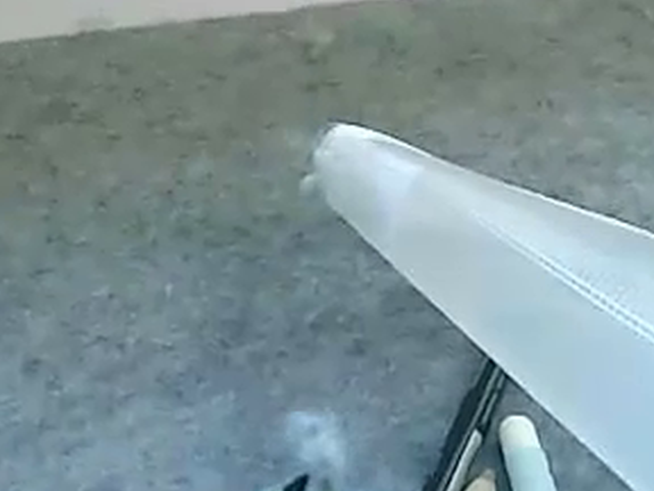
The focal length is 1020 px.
How far does the blue-and-black pen seen at (x=439, y=487) lie from the point of view of this shot? [inches] 11.2
Range to pixel (x=575, y=330)? [inches] 7.2
Is the gap between the camera and pixel (x=194, y=26) smaller than 30 inches? Yes.
Pixel (x=219, y=419) is less than 5 inches from camera, true? No.
